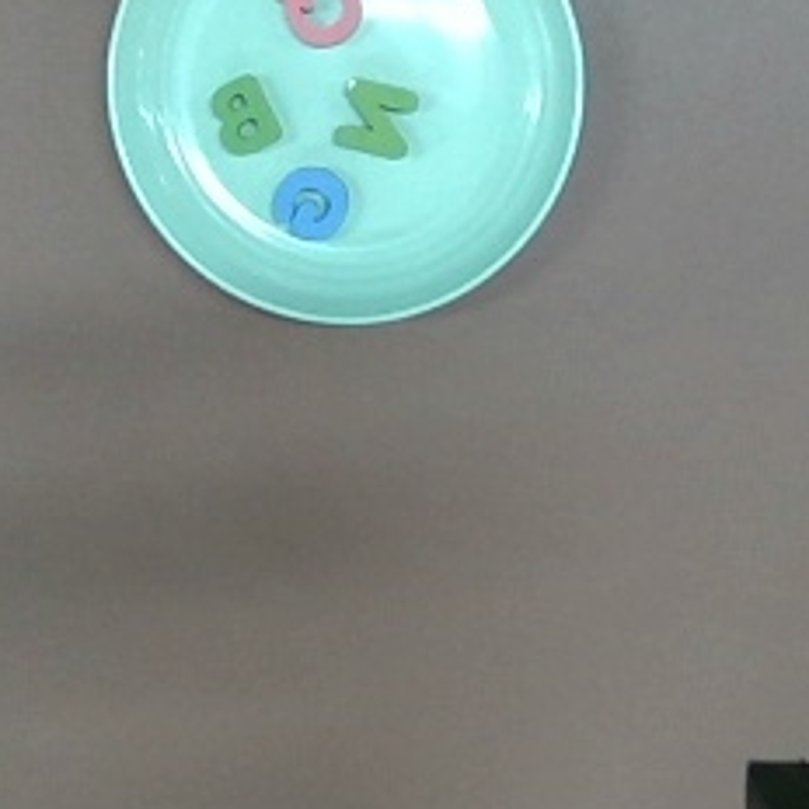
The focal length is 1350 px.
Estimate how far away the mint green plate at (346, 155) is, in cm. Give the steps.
Real span ≈ 19.6 cm
Edge pixels: (109, 83), (580, 83)
Span in the image = 580 - 109 = 471 px
Distance = focal length × real span / span in the image = 1350 × 19.6 / 471 = 56.2 cm
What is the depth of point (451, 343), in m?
0.60
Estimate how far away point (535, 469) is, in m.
0.61
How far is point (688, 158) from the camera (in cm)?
58.7
